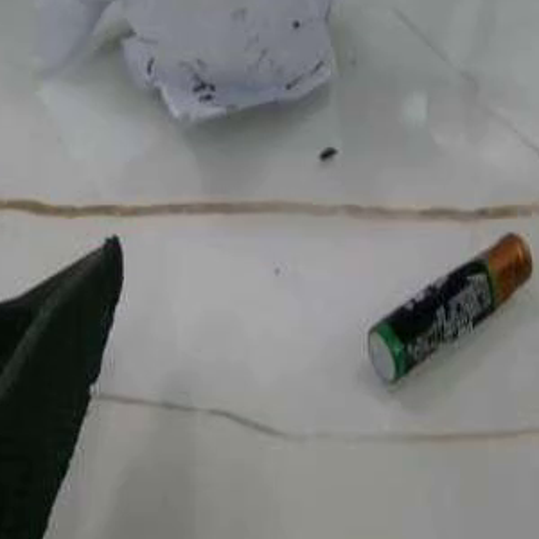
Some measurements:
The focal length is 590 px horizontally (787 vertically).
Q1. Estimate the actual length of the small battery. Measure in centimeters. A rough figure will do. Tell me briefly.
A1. Roughly 5 cm.

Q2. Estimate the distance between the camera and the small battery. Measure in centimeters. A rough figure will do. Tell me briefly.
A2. 13 cm or so.

